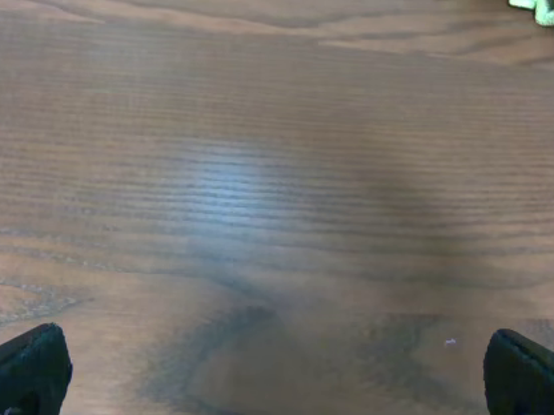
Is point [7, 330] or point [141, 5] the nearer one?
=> point [7, 330]
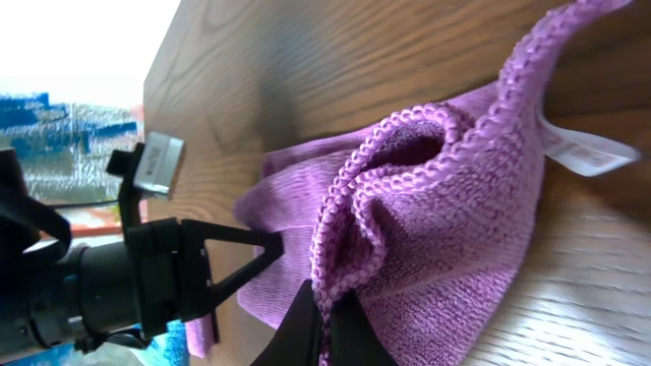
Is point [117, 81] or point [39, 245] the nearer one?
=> point [39, 245]
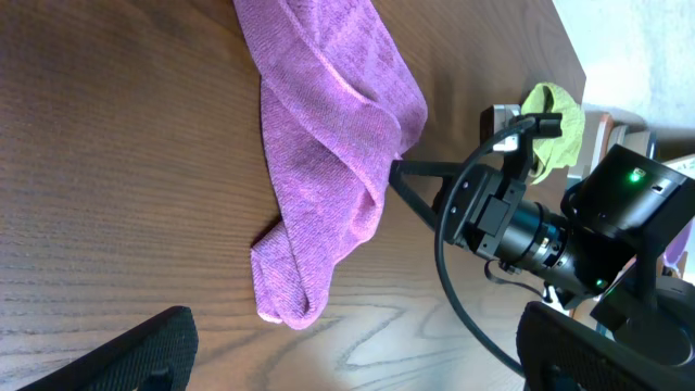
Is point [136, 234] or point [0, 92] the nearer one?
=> point [0, 92]
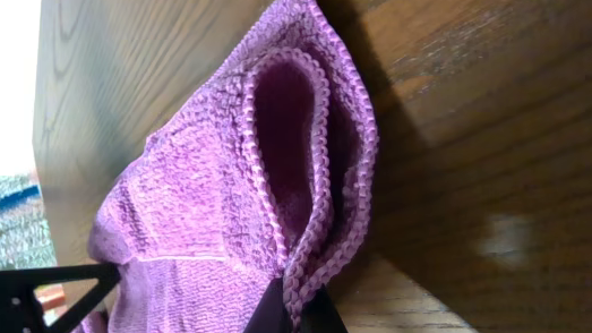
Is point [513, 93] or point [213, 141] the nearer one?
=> point [513, 93]
